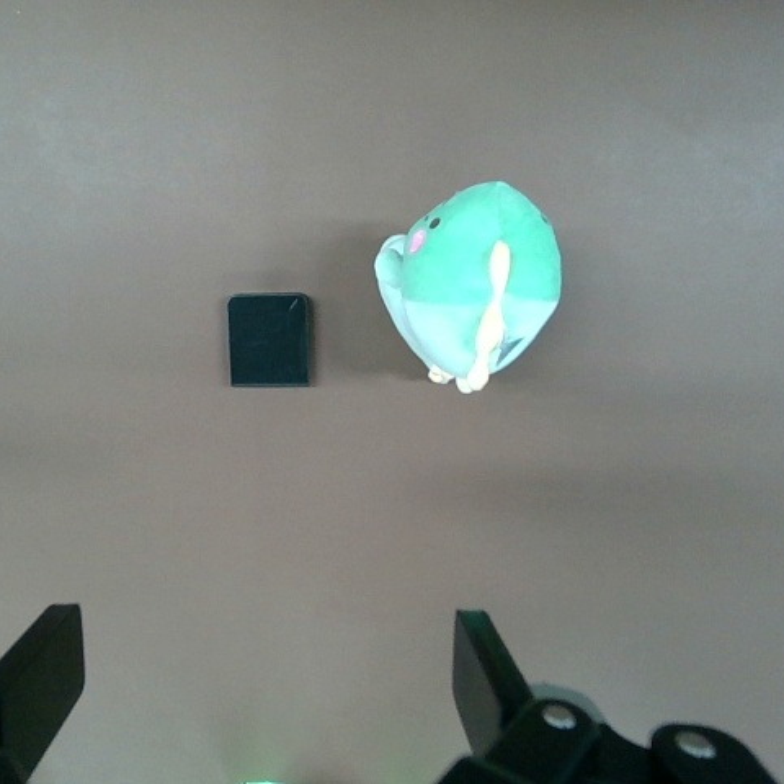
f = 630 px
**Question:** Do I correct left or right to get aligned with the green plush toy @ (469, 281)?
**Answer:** right

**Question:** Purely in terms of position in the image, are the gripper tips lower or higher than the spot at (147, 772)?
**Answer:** higher

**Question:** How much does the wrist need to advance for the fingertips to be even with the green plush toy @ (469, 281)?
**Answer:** approximately 23.0 centimeters

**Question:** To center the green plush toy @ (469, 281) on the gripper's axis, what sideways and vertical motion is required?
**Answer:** right 10.6 centimeters, then up 10.2 centimeters

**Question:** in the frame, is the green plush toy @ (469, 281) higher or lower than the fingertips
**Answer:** higher

